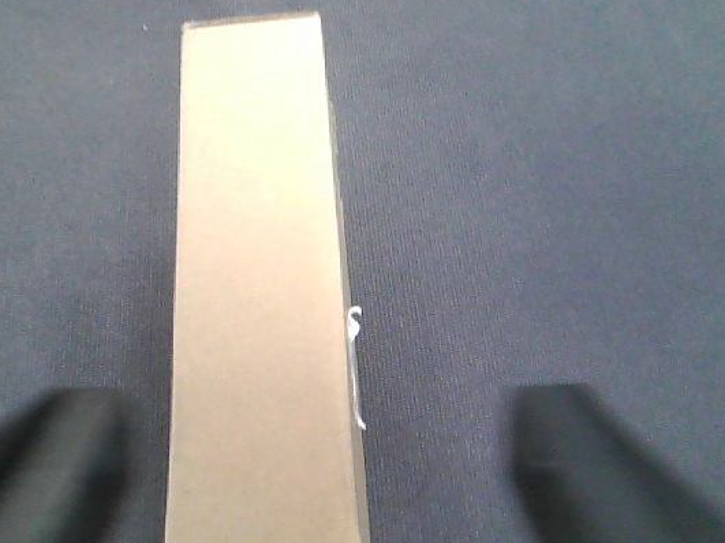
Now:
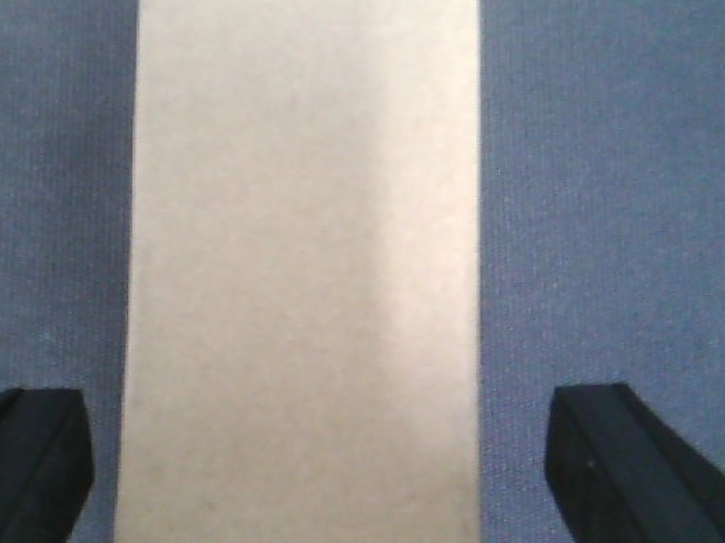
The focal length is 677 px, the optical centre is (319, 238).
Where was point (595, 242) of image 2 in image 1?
[506, 391]
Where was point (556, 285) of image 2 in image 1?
[482, 427]
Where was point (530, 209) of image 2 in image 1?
[454, 371]
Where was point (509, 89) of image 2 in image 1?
[428, 288]
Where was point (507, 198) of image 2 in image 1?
[436, 364]
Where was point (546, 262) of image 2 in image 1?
[472, 410]
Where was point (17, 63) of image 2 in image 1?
[87, 301]
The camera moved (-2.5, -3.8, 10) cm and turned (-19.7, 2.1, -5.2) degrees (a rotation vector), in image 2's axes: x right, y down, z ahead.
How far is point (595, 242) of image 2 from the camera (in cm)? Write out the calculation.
Match in image 1: (506, 391)
Lens distortion: small
Without the rotation = (506, 391) rotated by (19.7, -2.1, 5.2) degrees = (472, 170)
Parallax in x = 472 − 595 = -123 px
Pixels from centre = 472 − 319 = 153 px
Depth = (focal length × move right − pixels from centre × move ahead) / parallax = (677 × (-2.5) − 153 × 10) / (-123) = (-1692.5 − 1530) / (-123) = -3222.5 / (-123) = 26.2 cm
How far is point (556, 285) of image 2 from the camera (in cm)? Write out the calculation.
Match in image 1: (482, 427)
Lens distortion: small
Without the rotation = (482, 427) rotated by (19.7, -2.1, 5.2) degrees = (444, 201)
Parallax in x = 444 − 556 = -112 px
Pixels from centre = 444 − 319 = 125 px
Depth = (focal length × move right − pixels from centre × move ahead) / parallax = (677 × (-2.5) − 125 × 10) / (-112) = (-1692.5 − 1250) / (-112) = -2942.5 / (-112) = 26.3 cm
